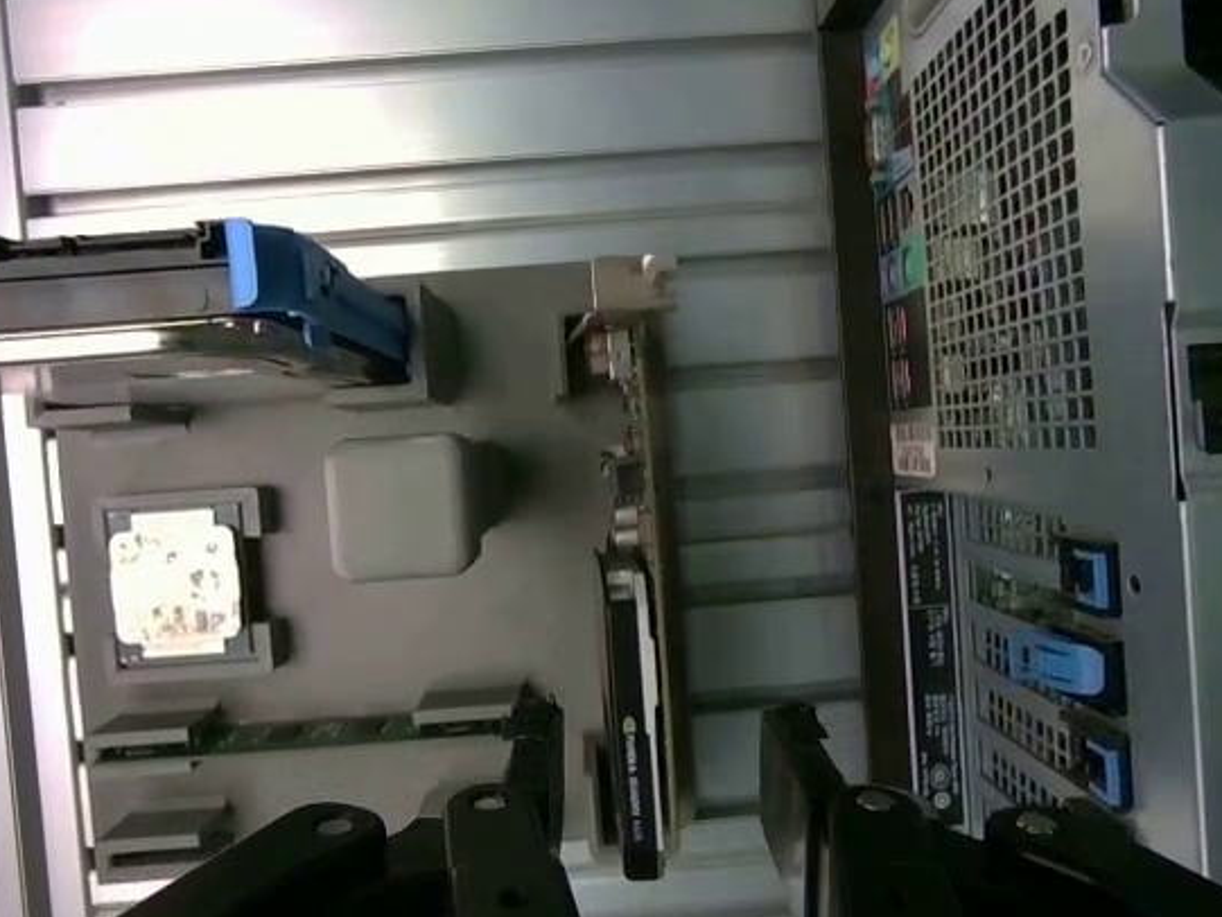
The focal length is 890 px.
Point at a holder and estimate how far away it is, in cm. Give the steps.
Position in the image: (405, 509)
Endpoints: (329, 512), (473, 503)
Span in pixels = √((473 - 329)² + (512 - 503)²) = 144 px
Real span ≈ 2.9 cm
Distance from the camera = focal length · real span / span in pixels = 890 · 2.9 / 144 = 17.9 cm
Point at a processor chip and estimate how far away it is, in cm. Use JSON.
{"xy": [177, 583], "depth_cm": 30.2}
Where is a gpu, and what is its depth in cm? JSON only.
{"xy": [638, 669], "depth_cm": 24.5}
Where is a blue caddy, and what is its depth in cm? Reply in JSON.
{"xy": [236, 299], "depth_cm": 15.9}
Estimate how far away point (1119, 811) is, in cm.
18.1
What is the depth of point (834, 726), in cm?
33.0
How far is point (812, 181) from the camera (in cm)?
32.3
